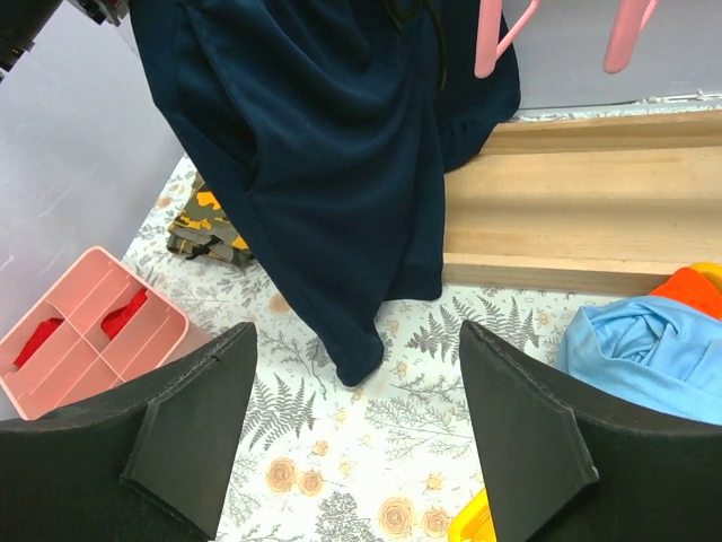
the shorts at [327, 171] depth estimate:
363 mm
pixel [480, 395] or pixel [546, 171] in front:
pixel [480, 395]
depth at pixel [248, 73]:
285 mm
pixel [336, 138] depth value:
365 mm
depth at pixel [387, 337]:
575 mm
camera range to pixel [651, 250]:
518 mm
